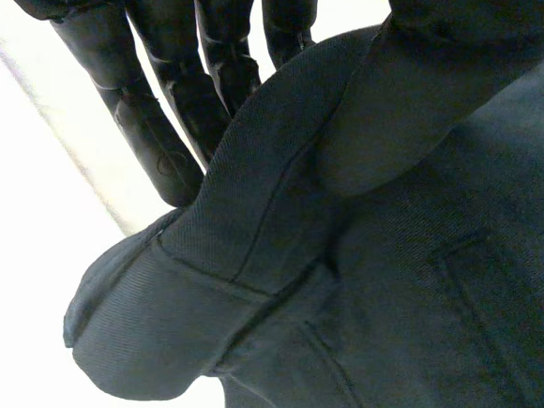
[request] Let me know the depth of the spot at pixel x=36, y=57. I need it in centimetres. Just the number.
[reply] 55.2
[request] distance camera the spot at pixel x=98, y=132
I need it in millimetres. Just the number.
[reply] 581
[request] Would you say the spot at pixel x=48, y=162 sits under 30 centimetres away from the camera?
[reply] Nope.
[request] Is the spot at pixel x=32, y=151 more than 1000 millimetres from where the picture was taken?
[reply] Nope.
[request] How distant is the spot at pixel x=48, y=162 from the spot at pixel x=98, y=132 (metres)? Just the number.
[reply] 0.086
